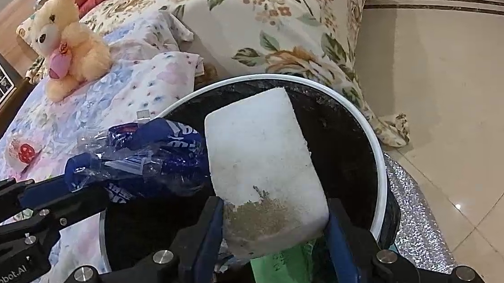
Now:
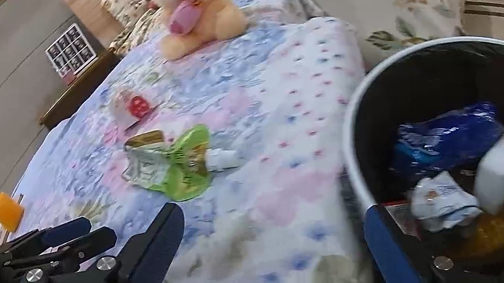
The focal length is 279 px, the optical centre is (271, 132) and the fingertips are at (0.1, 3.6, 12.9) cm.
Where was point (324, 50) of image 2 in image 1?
[149, 93]
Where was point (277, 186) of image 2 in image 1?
[89, 228]
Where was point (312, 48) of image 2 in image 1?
[142, 91]
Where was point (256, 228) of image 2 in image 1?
[75, 260]
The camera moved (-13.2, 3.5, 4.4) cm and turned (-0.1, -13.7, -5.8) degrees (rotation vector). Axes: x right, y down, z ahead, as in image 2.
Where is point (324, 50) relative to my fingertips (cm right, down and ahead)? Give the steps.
Same point in image 1: (149, 93)
Lens distortion: too large to triangulate
Depth ≈ 31.9 cm
Right of the camera ≈ 6.3 cm
Down from the camera ≈ -9.8 cm
Offset = (right, down, depth) − fingertips = (6.3, -9.8, 31.9) − (0.1, 3.6, 12.9) = (6.2, -13.4, 19.0) cm
If I closed now, would that point be between the fingertips? no
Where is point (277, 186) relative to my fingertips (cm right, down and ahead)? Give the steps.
Same point in image 1: (89, 228)
Lens distortion: too large to triangulate
Depth ≈ 20.5 cm
Right of the camera = (x − centre x) × depth ÷ focal length = (277 − 271) × 20.5 ÷ 279 = 0.4 cm
Down from the camera = (y − centre y) × depth ÷ focal length = (186 − 132) × 20.5 ÷ 279 = 4.0 cm
Offset = (right, down, depth) − fingertips = (0.4, 4.0, 20.5) − (0.1, 3.6, 12.9) = (0.3, 0.4, 7.6) cm
If I closed now, would that point be between the fingertips? no
